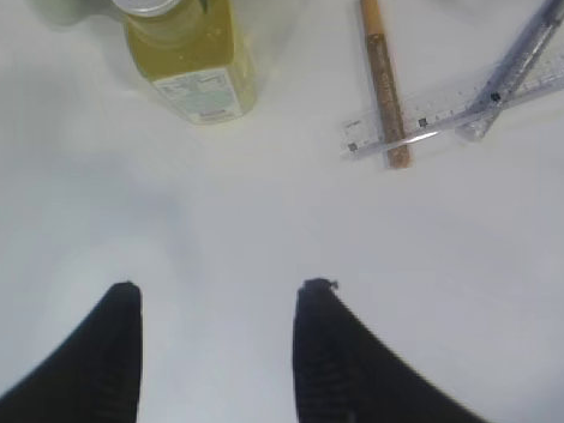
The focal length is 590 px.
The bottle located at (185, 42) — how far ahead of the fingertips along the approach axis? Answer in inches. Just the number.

8.1

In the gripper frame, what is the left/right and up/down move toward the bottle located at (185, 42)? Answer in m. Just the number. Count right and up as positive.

[-0.014, 0.024]

